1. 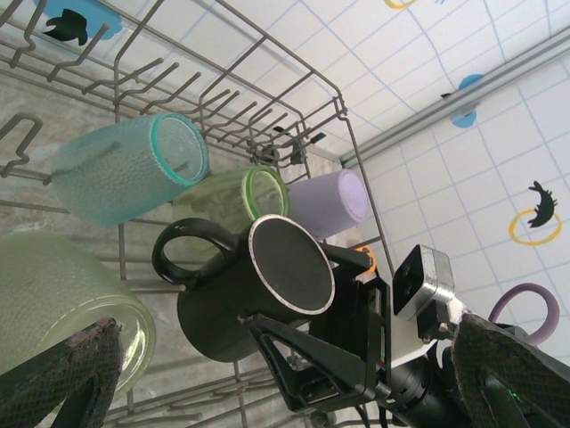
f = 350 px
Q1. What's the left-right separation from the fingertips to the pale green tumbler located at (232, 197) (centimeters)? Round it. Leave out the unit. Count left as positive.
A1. +5

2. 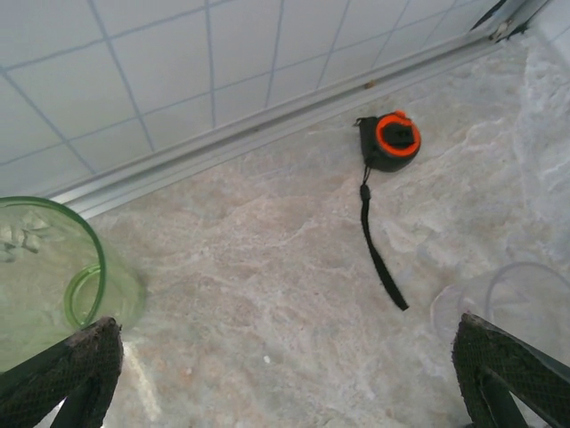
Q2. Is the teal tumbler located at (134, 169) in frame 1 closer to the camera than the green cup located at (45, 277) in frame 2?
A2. Yep

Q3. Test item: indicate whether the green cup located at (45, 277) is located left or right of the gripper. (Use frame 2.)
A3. left

